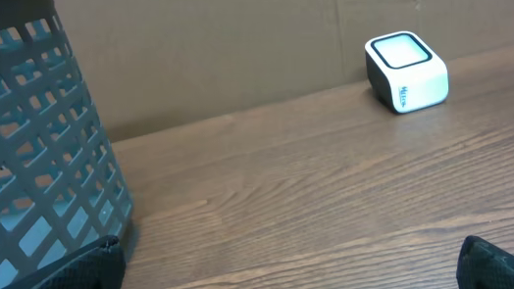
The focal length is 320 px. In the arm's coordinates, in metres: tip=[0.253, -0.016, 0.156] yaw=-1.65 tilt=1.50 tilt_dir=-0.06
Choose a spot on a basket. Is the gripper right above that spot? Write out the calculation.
Basket: pixel (52, 199)
Going straight down, the gripper lands: below the image
Error right in the image ≈ -0.179 m
Error up in the image ≈ 0.109 m
Image right, in the arm's axes = (cos(yaw), sin(yaw)) = (cos(-1.65), sin(-1.65)) = (-0.079, -0.997)
Image up, in the arm's axes = (-sin(yaw), cos(yaw)) = (0.997, -0.079)
Move = error right × image right + error up × image up = -0.179 × (-0.079, -0.997) + 0.109 × (0.997, -0.079) = (0.123, 0.170) m
Target = tip + move = (0.253, -0.016) + (0.123, 0.170) = (0.376, 0.154) m
Length of the move = √(0.123² + 0.170²) = 0.210 m
Lined up (within 0.02 m)? 0.210 ≥ 0.02, so no
